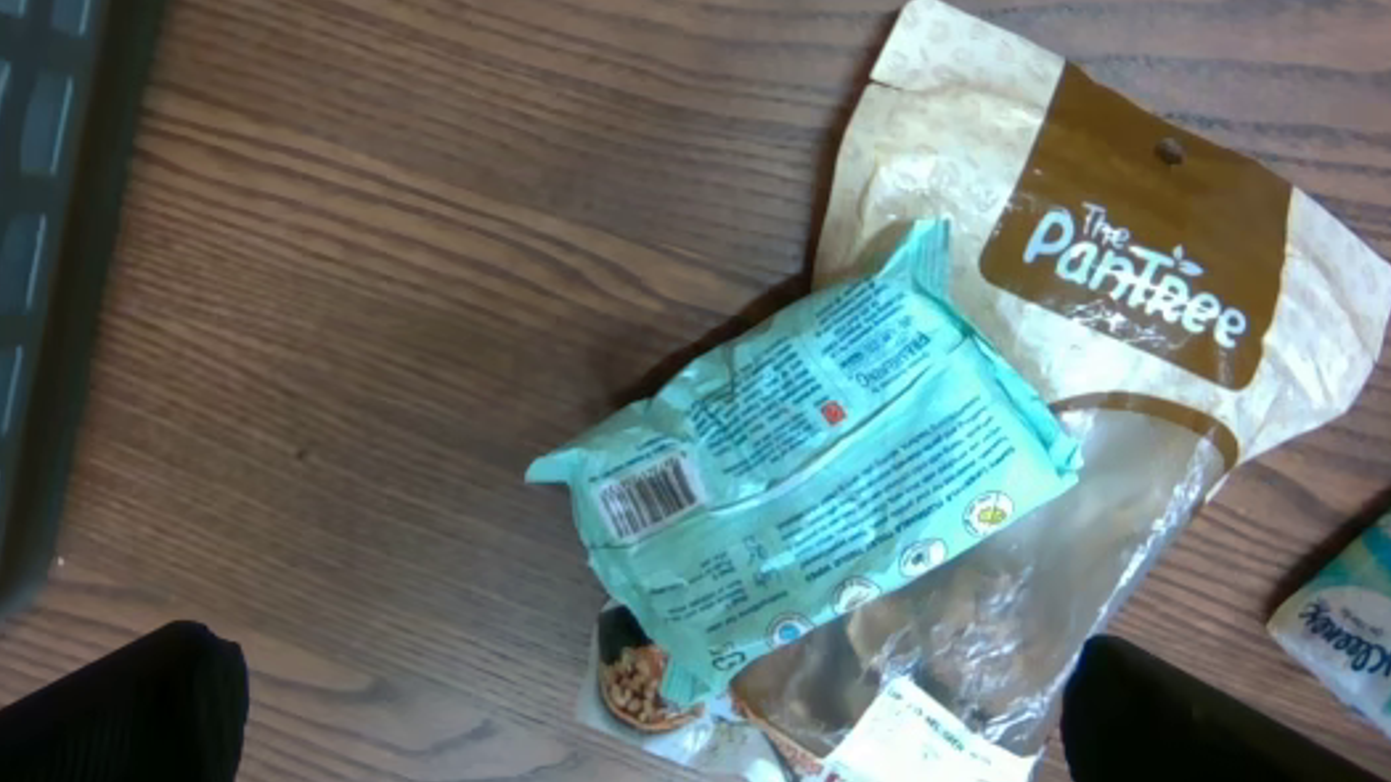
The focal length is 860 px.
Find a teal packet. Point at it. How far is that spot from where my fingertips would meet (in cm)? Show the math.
Where the fingertips would meet: at (635, 676), depth ≈ 9.5 cm
Teal packet: at (849, 444), depth ≈ 21.4 cm
Ahead = object depth - fingertip depth = 21.4 - 9.5 = 11.9 cm
Right of the fingertips ≈ 5.2 cm
Down from the fingertips ≈ -1.6 cm
Straight-line distance = √(ahead² + right² + down²) = √(11.9² + 5.2² + (-1.6)²) = 13.1 cm
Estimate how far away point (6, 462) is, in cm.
24.0
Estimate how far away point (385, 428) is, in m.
0.27
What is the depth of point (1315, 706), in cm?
25.3
